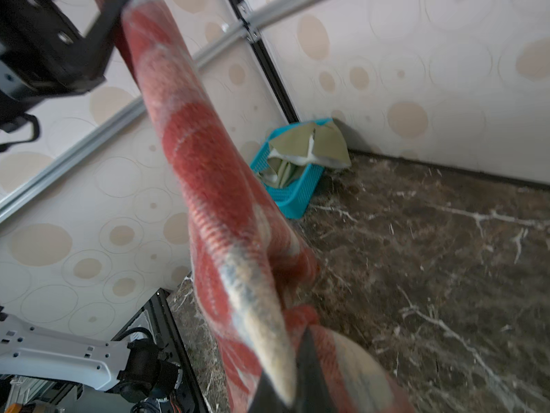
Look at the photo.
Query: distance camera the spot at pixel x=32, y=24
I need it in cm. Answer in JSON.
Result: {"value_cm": 16.3}
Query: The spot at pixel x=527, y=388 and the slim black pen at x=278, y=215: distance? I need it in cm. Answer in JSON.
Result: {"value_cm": null}
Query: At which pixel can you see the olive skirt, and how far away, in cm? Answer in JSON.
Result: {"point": [319, 143], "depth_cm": 63.3}
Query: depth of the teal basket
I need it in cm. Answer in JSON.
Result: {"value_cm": 62.7}
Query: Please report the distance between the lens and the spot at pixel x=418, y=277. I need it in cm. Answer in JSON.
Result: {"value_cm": 42.1}
